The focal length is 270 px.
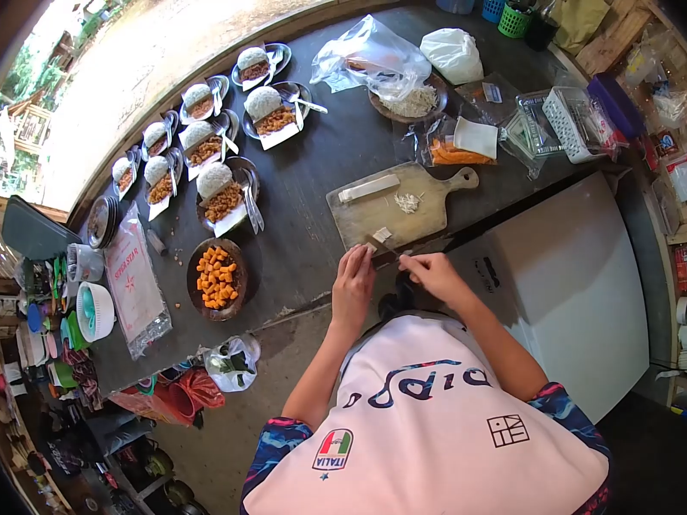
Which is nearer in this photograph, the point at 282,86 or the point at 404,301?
the point at 282,86

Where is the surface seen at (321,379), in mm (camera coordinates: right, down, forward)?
(-44, 229, 461)

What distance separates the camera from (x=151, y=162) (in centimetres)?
61.9

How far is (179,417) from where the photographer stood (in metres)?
1.338

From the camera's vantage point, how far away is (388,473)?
0.172m

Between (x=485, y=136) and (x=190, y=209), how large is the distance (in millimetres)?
761

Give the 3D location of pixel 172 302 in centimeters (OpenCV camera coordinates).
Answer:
(-47.4, 11.7, 61.1)

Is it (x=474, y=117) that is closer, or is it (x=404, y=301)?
(x=474, y=117)

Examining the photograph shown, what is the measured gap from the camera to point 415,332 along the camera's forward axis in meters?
0.429

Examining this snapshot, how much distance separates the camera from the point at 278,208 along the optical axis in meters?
0.571

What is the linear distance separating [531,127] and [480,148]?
0.171 meters

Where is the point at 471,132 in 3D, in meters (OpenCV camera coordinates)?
(0.285, -0.287, 0.501)

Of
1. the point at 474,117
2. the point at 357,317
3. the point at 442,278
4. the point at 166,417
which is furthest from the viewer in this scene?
the point at 166,417

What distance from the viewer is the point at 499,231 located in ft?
1.872

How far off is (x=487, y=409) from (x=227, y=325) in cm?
55.8

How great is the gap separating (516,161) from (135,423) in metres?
3.263

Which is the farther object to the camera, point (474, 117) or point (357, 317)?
point (474, 117)

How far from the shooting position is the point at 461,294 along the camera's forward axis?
1.298ft

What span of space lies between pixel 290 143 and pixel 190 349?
0.588 meters

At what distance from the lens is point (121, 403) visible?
997 millimetres

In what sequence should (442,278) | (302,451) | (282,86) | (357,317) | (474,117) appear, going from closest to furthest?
(302,451) < (442,278) < (357,317) < (474,117) < (282,86)

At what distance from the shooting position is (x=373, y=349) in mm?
426

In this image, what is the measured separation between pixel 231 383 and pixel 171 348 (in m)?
0.724
